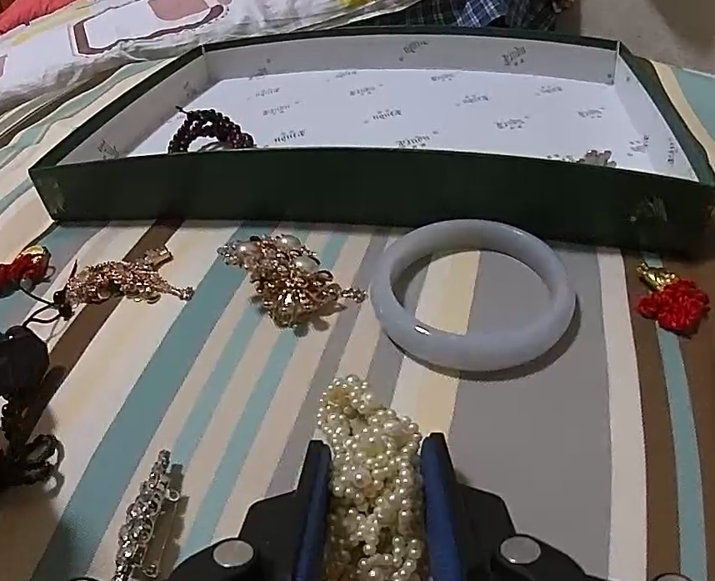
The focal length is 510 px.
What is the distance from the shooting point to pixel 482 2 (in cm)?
79.9

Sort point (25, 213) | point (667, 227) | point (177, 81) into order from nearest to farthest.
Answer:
1. point (667, 227)
2. point (25, 213)
3. point (177, 81)

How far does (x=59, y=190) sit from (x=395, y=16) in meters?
0.731

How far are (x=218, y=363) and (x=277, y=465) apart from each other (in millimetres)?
46

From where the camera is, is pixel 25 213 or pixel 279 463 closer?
pixel 279 463

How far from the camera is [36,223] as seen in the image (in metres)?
0.263

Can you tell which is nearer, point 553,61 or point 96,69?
point 553,61

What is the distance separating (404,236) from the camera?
0.624ft

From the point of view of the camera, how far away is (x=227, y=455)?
13.7 centimetres

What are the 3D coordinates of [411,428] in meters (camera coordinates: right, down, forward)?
(0.014, 0.036, 0.128)

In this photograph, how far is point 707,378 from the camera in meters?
0.135

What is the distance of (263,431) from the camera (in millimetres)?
143

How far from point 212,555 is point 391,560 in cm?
4.7

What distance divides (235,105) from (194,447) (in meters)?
0.275

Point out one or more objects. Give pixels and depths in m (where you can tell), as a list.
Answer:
- red knot charm (672, 306): 0.153 m
- crystal brooch (147, 518): 0.119 m
- white jade bangle (477, 298)
- quilted bed (139, 2): 0.732 m

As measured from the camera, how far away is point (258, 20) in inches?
27.70

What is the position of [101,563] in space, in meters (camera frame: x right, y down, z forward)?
(-0.072, 0.073, 0.113)

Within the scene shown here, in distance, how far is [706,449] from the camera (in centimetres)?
11.7
